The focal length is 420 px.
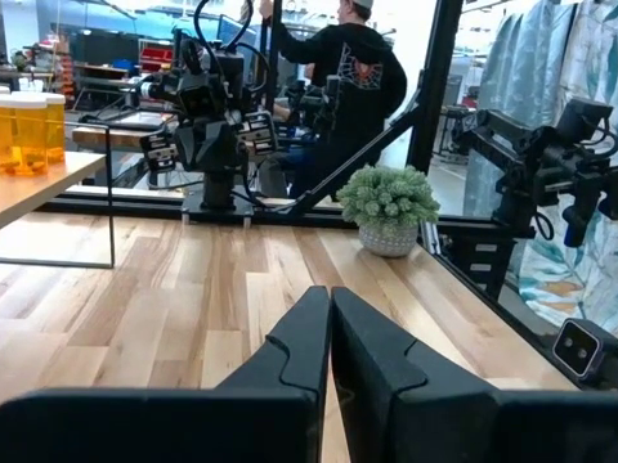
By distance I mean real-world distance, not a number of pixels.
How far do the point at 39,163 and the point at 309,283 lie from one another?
0.338 metres

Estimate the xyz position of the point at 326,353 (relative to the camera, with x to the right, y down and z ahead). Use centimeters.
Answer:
(0.3, 2.1, 7.1)

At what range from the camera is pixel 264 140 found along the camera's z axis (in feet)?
1.910

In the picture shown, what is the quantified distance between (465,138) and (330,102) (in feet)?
2.610

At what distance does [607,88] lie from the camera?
2097 mm

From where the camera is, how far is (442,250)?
2.621 ft

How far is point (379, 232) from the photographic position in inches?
25.66

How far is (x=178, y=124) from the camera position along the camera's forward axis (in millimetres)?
603

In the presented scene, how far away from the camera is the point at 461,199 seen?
3.655m

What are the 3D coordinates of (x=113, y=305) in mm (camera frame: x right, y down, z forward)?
(-216, 82, 454)

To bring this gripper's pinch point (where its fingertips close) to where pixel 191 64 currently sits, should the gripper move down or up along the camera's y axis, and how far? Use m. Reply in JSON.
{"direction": "up", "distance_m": 0.253}

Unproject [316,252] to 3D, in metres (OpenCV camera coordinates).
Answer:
(0.011, 0.034, 0.668)

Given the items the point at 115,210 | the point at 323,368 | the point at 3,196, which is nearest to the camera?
the point at 323,368

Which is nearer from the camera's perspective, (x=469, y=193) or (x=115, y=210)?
(x=115, y=210)

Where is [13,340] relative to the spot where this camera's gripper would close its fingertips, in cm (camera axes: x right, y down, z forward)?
(-28.4, 8.2, 26.8)

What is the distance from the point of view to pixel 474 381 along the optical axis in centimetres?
6.1

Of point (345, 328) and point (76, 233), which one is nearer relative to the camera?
point (345, 328)

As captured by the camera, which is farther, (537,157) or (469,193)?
(469,193)

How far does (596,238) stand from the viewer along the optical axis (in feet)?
6.797

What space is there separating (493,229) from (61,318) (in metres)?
0.763

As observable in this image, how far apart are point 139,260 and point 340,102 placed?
1.328 meters

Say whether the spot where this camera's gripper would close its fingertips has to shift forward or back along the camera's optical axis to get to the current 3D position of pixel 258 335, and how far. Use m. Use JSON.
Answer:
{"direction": "forward", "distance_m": 0.327}

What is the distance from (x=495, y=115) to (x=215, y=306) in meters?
0.765

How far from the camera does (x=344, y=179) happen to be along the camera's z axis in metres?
0.768

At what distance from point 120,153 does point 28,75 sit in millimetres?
3378

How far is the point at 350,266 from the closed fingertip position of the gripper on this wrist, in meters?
0.522

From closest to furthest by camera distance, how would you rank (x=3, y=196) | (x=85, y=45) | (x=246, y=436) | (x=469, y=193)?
(x=246, y=436), (x=3, y=196), (x=469, y=193), (x=85, y=45)
